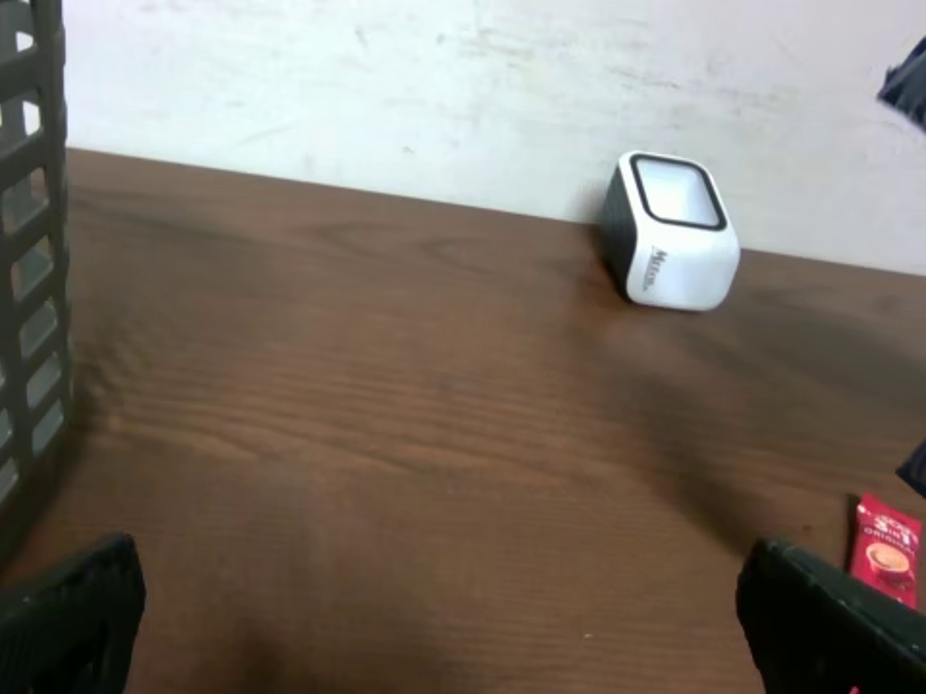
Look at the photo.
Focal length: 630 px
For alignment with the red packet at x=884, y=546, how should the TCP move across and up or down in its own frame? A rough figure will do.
right 9 inches, down 7 inches
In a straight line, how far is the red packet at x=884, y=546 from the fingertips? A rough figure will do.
13 inches
